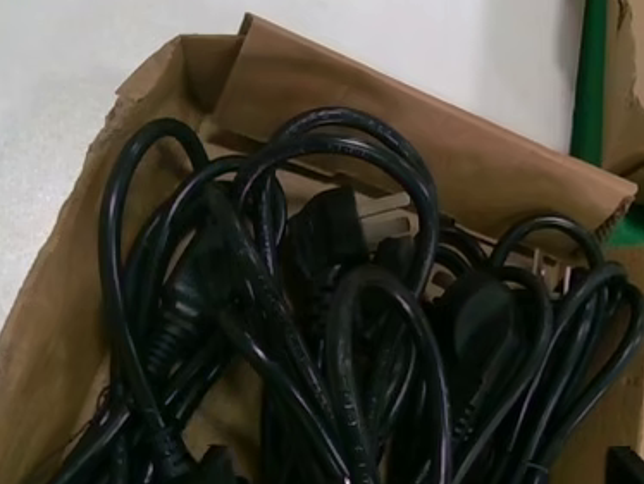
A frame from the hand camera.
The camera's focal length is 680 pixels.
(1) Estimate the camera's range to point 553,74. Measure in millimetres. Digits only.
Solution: 349
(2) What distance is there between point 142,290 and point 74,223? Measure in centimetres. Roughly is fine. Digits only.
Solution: 3
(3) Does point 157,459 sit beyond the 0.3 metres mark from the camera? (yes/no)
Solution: no
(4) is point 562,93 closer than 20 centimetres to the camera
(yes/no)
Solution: no
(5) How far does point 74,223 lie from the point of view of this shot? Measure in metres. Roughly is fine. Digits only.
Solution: 0.21
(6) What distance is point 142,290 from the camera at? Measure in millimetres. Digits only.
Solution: 236
